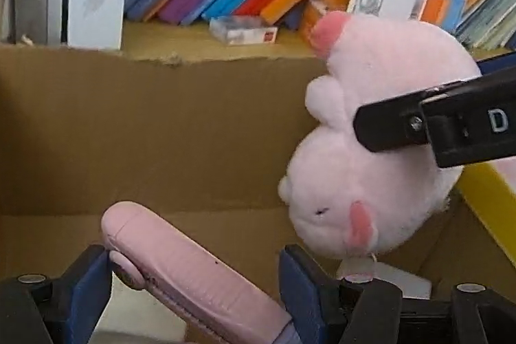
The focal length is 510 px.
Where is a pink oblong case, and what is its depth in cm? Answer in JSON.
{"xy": [198, 287], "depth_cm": 13.1}
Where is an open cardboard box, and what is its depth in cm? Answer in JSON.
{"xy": [129, 132], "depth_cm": 28.2}
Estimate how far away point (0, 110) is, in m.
0.26
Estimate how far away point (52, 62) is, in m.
0.25
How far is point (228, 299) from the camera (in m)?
0.13
